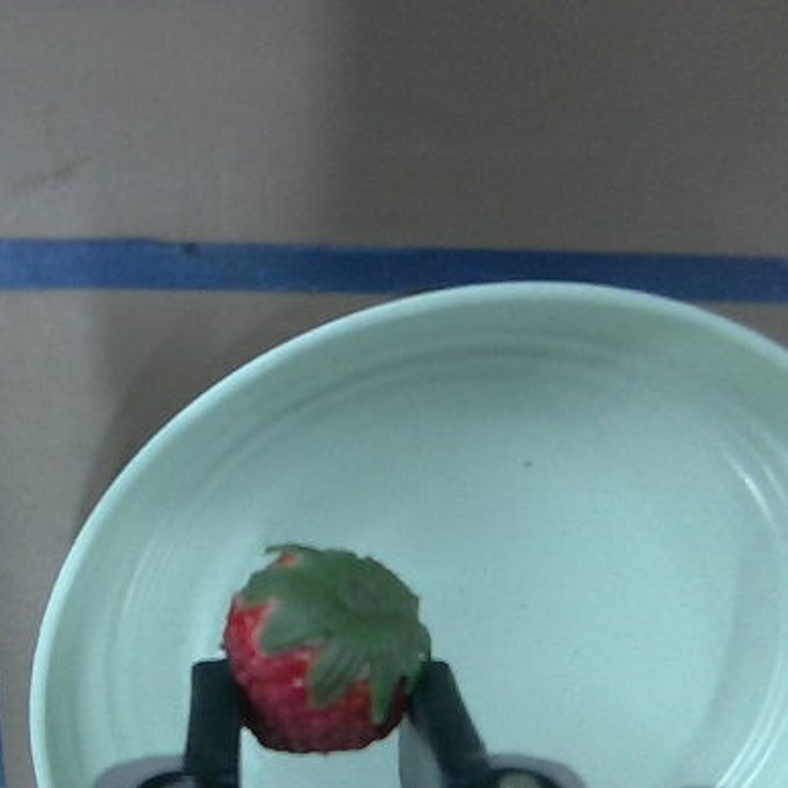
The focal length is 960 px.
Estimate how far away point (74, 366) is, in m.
0.198
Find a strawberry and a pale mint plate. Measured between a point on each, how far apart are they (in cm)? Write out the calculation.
Strawberry: pixel (327, 637), depth ~ 13.9 cm
Pale mint plate: pixel (631, 509), depth ~ 20.9 cm
Offset in the image plane ~ 7.4 cm
Depth offset = 20.9 - 13.9 = 7.0 cm
Straight-line distance = sqrt(offset in the image plane**2 + depth offset**2) = sqrt(7.4**2 + 7.0**2) = 10.2 cm
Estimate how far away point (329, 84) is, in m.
0.180
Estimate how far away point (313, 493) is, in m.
0.202
